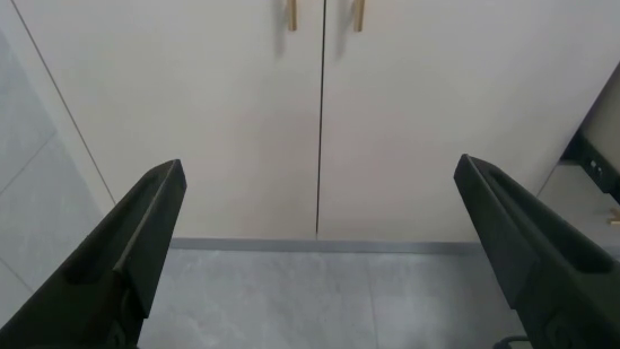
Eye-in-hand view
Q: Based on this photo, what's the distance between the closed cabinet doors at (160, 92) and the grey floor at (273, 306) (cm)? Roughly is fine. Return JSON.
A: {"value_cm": 53}
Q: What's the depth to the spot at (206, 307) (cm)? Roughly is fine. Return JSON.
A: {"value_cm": 82}
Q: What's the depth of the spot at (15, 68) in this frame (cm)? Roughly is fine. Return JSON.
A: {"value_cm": 52}
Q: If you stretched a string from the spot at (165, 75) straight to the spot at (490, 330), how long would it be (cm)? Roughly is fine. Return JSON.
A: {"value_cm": 81}
